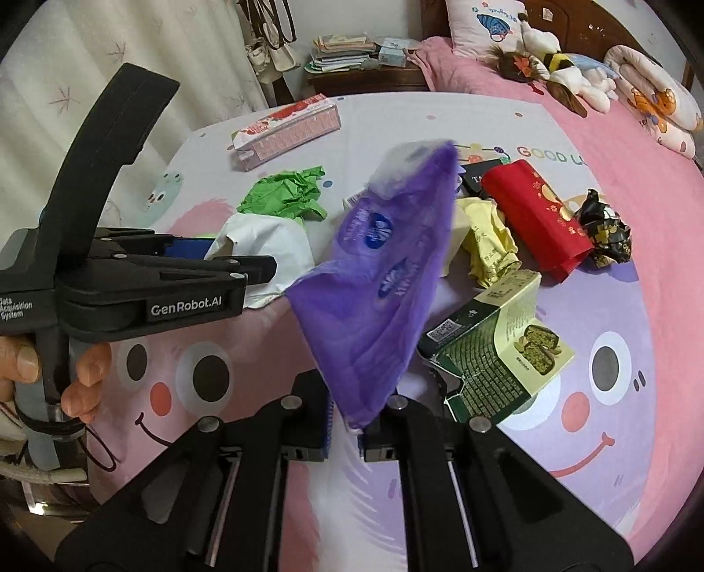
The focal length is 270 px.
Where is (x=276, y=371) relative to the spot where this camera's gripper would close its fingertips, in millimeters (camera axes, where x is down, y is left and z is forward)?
(32, 52, 53)

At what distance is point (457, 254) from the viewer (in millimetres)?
197

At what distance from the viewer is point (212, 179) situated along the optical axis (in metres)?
0.302

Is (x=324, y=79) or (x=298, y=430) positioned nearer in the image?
(x=298, y=430)

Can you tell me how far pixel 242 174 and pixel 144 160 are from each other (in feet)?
0.935

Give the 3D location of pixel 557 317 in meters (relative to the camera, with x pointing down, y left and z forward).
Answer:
(0.031, -0.161, 0.159)

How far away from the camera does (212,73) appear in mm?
514

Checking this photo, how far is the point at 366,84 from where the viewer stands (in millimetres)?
832

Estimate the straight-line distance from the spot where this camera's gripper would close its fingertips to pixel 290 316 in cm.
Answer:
8.2

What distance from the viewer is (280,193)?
232mm

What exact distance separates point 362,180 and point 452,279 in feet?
0.426

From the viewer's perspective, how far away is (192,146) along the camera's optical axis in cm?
36.8

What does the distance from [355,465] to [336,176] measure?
0.826ft

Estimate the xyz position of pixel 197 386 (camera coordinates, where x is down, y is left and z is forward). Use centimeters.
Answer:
(9.1, 12.3, 18.5)

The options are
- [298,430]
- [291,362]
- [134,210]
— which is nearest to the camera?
[298,430]

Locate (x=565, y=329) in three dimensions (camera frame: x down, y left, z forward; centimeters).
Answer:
(4.0, -16.7, 15.3)

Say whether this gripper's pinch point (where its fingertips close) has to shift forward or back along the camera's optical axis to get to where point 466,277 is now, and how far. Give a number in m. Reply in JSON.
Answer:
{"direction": "forward", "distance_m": 0.059}

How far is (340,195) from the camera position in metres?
0.246

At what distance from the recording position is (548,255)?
0.146 meters

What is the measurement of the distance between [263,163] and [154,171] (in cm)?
30.1

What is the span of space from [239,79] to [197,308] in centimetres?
91.9

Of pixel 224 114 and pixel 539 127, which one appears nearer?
pixel 539 127

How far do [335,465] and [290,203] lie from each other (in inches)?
8.49

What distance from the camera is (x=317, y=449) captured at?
6.6 cm

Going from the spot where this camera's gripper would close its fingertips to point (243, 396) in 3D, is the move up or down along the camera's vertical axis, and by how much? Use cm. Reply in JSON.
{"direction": "down", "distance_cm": 5.3}

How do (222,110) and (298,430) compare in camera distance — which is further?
(222,110)

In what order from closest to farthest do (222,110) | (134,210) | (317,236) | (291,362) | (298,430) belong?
(298,430)
(291,362)
(317,236)
(134,210)
(222,110)
